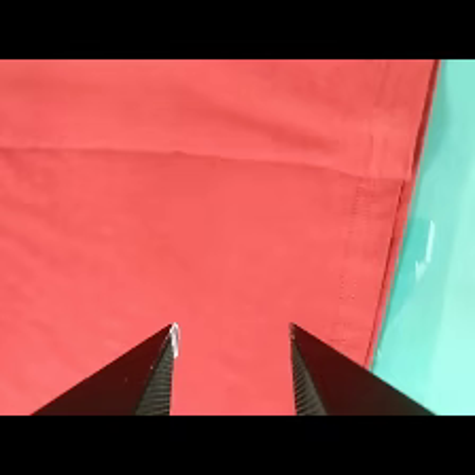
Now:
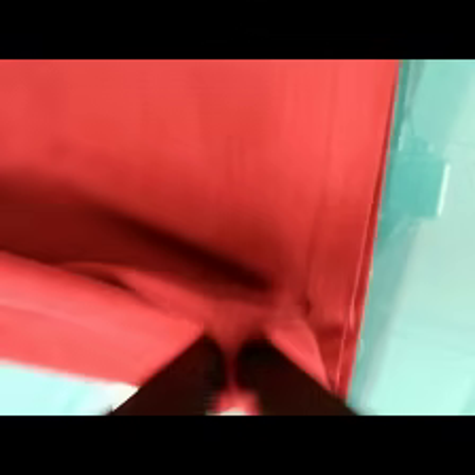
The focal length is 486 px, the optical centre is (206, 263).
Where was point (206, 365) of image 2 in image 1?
on the gripper
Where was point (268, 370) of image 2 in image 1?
on the gripper
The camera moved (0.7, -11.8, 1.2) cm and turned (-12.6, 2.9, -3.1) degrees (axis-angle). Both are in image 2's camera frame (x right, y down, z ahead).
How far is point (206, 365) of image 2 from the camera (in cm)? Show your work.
Same point in image 1: it moves with the camera, so can't triangulate
Depth by eye ≈ 13.2 cm
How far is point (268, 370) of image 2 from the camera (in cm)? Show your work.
Same point in image 1: it moves with the camera, so can't triangulate
Depth by eye ≈ 12.7 cm
